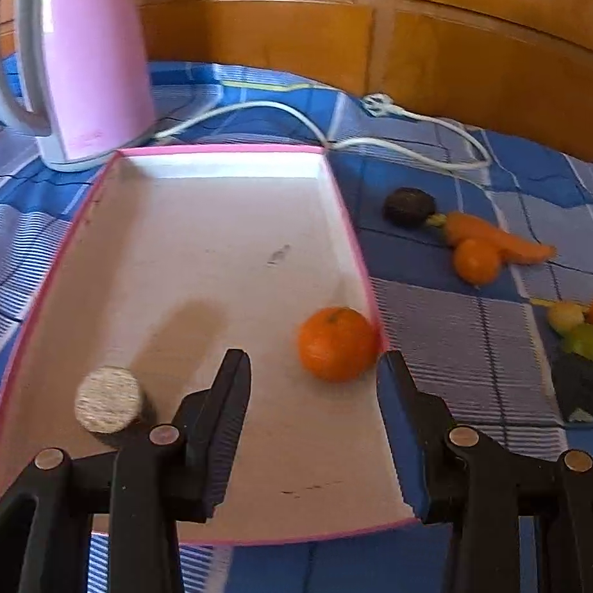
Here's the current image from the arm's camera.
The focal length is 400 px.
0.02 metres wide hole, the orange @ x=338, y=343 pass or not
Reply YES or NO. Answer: NO
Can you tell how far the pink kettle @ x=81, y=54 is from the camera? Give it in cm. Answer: 28 centimetres
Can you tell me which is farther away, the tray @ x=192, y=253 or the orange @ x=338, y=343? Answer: The tray
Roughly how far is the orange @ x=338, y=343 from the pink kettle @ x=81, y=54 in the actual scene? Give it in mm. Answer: 332 millimetres
